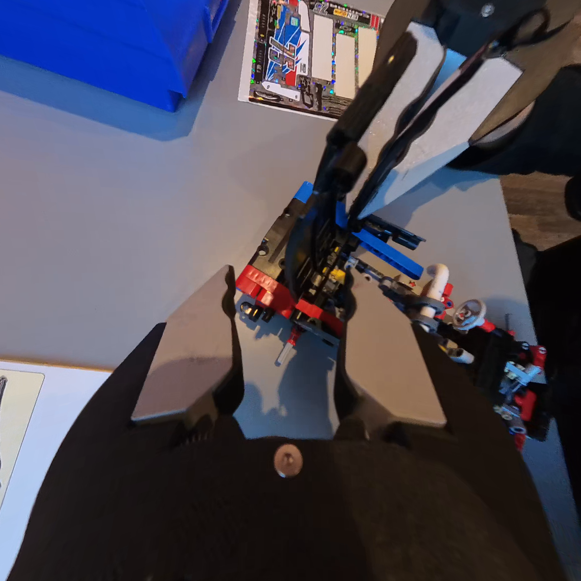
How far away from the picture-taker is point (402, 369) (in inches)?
2.90

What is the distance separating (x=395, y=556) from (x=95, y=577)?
46 millimetres

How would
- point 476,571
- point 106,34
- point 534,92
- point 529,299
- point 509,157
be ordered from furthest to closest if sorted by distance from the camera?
point 529,299 → point 509,157 → point 106,34 → point 534,92 → point 476,571

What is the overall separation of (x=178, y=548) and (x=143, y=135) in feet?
0.849

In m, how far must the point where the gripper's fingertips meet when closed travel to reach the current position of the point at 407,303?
0.079

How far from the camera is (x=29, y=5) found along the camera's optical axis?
0.148 meters

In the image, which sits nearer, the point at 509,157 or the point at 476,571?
the point at 476,571

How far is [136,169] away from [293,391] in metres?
0.214

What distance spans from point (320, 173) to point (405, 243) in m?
0.099

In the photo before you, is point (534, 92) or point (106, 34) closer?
point (534, 92)

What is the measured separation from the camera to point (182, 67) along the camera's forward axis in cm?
17.1

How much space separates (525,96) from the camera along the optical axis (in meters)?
0.121

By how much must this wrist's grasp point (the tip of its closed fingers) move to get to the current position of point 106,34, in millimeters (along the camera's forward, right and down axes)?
(2, -116, -147)

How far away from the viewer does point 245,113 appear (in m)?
0.225

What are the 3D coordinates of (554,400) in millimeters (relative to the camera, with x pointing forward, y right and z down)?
(257, 279, 117)

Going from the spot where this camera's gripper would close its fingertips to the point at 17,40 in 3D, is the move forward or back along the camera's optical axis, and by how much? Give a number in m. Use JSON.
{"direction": "forward", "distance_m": 0.023}

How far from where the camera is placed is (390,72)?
0.066m

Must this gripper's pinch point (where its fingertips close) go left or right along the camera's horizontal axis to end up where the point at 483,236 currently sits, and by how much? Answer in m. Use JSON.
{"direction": "right", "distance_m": 0.195}

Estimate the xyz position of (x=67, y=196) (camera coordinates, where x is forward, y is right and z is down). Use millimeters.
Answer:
(182, -167, -70)

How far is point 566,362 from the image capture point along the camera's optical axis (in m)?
0.263

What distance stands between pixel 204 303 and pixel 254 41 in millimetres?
293

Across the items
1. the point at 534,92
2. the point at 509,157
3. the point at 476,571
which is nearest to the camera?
the point at 476,571

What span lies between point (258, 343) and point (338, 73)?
0.936 feet

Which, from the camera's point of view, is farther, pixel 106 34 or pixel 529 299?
pixel 529 299

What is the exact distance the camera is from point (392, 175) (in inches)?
5.13

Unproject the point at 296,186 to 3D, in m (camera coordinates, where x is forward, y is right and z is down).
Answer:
(0.220, 0.005, -0.094)

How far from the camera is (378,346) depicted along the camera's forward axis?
0.266ft
